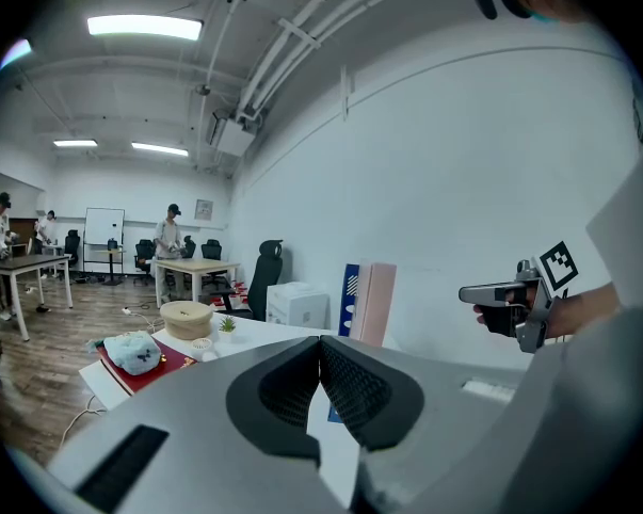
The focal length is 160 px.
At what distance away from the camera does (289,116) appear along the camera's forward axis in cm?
171.9

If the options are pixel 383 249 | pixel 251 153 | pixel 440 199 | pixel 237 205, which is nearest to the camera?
pixel 440 199

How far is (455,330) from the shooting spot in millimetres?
488

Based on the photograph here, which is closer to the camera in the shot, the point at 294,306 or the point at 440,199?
the point at 440,199

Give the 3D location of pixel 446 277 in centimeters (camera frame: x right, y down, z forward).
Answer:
(48.5, 8.3, 53.8)

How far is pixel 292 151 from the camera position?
60.59 inches

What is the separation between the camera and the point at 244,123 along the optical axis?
194.7 cm

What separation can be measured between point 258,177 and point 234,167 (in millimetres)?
2554

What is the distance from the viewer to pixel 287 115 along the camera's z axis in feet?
5.827

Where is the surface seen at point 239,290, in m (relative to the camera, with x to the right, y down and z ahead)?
(-1.078, 0.446, 1.971)

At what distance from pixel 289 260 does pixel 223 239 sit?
13.732 feet

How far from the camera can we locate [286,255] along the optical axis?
149.7 centimetres

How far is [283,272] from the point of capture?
152.9cm

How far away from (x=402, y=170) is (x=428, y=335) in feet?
2.496

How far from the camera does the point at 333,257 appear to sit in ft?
3.373

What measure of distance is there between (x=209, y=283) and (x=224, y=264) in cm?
179.5

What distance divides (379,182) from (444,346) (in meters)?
0.820

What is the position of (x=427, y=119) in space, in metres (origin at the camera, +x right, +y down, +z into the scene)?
(0.513, -0.662, 0.554)

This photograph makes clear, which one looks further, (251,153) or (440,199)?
(251,153)

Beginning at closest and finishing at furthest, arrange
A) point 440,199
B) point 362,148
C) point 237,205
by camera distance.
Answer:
point 440,199 → point 362,148 → point 237,205

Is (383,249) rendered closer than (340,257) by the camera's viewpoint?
Yes

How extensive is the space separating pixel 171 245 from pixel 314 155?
2762mm

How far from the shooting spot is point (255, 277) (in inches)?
59.22
